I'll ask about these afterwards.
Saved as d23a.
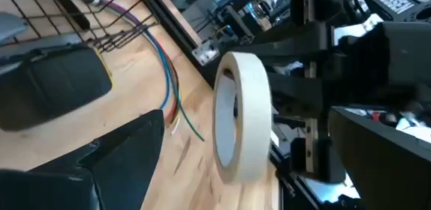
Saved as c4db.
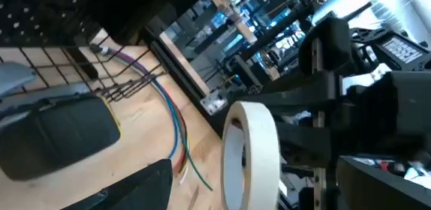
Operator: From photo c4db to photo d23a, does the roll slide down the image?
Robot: No.
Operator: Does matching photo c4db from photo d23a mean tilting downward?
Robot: No.
